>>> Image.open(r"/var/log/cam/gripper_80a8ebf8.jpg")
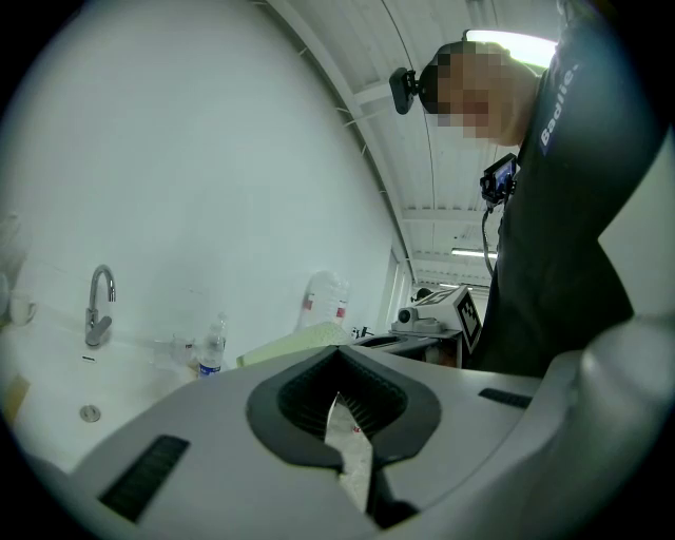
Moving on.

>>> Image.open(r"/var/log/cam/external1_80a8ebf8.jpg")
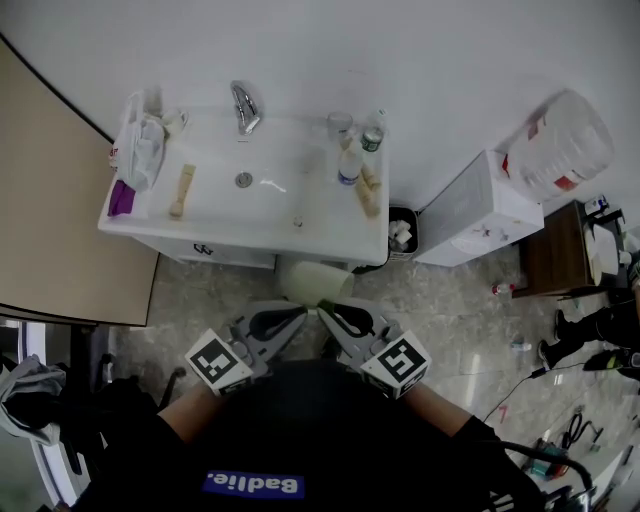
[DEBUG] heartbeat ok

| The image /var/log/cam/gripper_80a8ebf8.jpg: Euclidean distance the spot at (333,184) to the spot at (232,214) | 0.90 m |
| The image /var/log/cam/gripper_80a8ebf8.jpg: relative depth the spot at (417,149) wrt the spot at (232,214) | 0.85 m |
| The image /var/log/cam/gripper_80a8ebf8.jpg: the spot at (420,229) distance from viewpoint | 3.01 m |
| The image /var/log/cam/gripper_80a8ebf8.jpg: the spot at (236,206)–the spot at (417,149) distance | 1.97 m |
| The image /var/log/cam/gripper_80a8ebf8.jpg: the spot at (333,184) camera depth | 1.25 m |
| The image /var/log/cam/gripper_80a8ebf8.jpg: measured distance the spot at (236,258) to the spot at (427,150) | 2.16 m |
